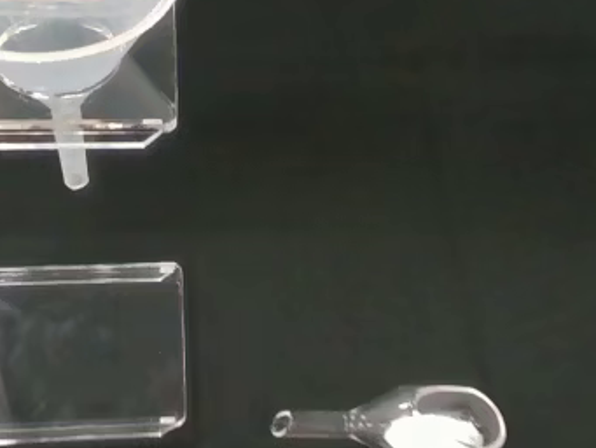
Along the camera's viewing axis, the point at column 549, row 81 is 674 mm out.
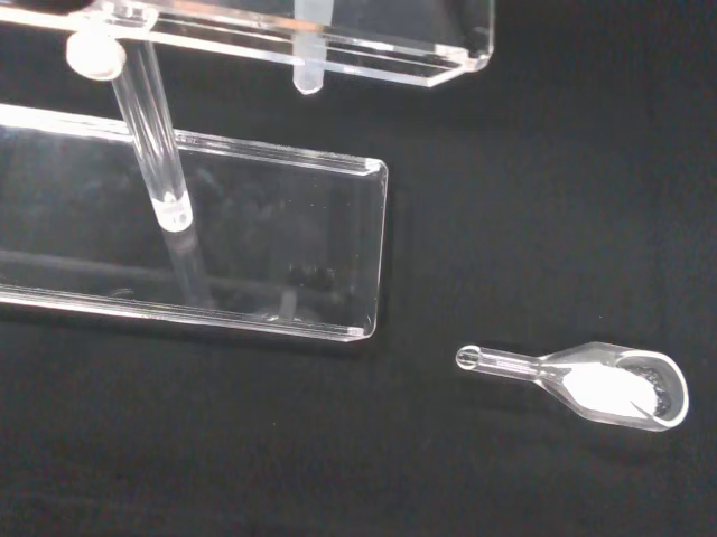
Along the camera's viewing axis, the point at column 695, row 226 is 367 mm out.
